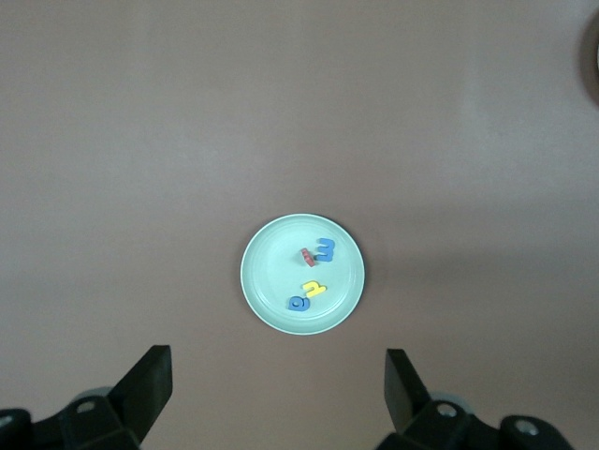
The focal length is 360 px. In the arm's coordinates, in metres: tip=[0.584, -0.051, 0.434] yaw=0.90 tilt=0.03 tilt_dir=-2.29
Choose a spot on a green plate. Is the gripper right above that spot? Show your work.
Green plate: pixel (275, 271)
Where the gripper would land: (304, 243)
Gap right in the picture ≈ -0.050 m
Gap up in the picture ≈ -0.046 m
Picture right, in the arm's axes = (cos(yaw), sin(yaw)) = (cos(0.90), sin(0.90)) = (0.622, 0.783)
Picture up, in the arm's axes = (-sin(yaw), cos(yaw)) = (-0.783, 0.622)
Move = gap right × picture right + gap up × picture up = -0.050 × (0.622, 0.783) + (-0.046) × (-0.783, 0.622) = (0.005, -0.068) m
Target = tip + move = (0.584, -0.051) + (0.005, -0.068) = (0.589, -0.119) m
Length of the move = √(0.005² + (-0.068)²) = 0.068 m
Lined up (within 0.02 m)? 0.068 ≥ 0.02, so no
